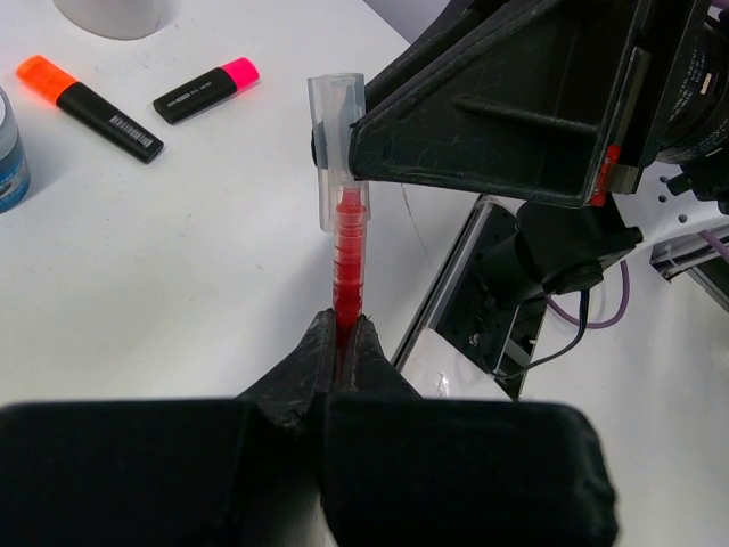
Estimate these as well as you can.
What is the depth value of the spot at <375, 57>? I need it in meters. 0.541 meters.
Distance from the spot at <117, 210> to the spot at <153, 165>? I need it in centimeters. 4.9 centimeters.
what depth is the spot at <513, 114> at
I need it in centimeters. 12.8 centimeters.
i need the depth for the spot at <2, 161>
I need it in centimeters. 25.7 centimeters.
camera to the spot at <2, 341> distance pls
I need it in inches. 10.4 inches.
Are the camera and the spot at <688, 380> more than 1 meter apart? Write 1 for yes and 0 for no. 0
